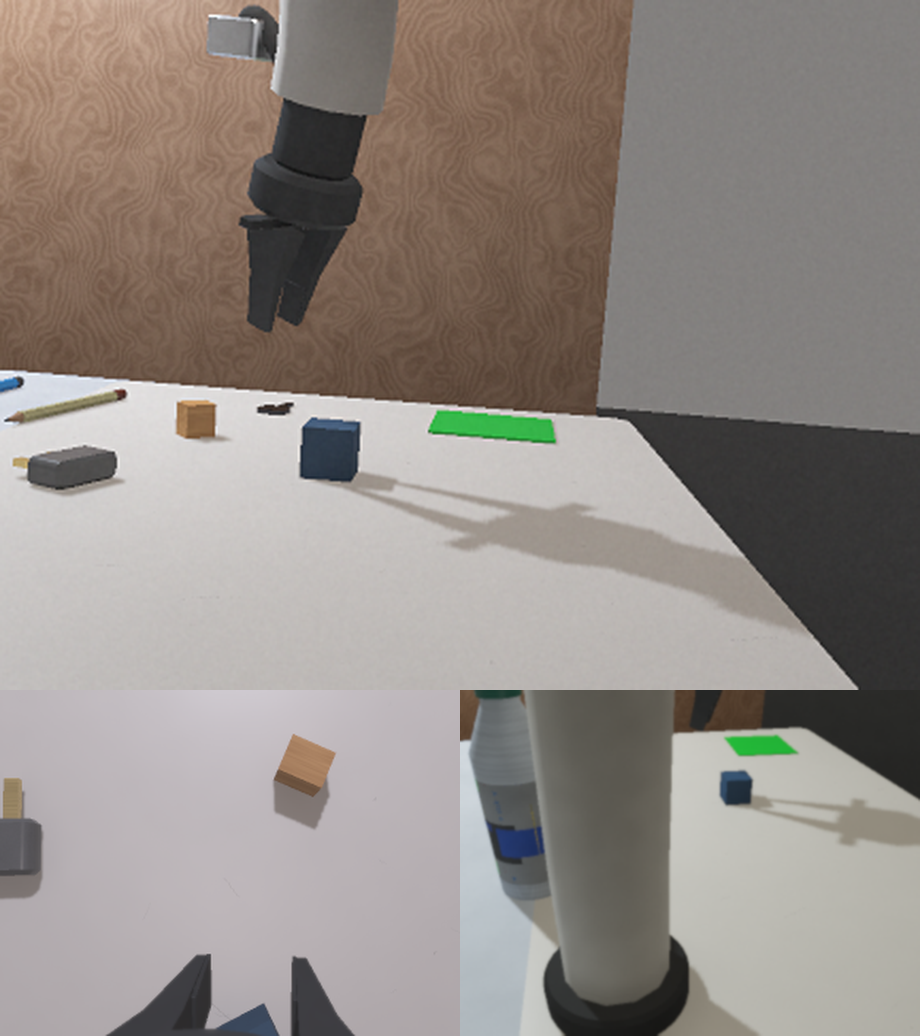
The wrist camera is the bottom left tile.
The actual distance between the surface at (333,963) and the block at (305,765) is close to 9.3 centimeters.
From the viewpoint of this photo, the surface at (415,909) is 24.2 centimeters away.
The depth of the block at (305,765) is 22.2 centimeters.
The surface at (233,756) is at a depth of 24.5 centimeters.
A string stretched from the surface at (415,909) to the surface at (209,931) would measure 9.9 centimeters.
Straight-line distance, the surface at (120,731) to the surface at (114,952): 10.2 centimeters.
The depth at the surface at (114,952) is 24.1 centimeters.
From where the picture was taken, the surface at (120,731) is about 24.5 centimeters away.
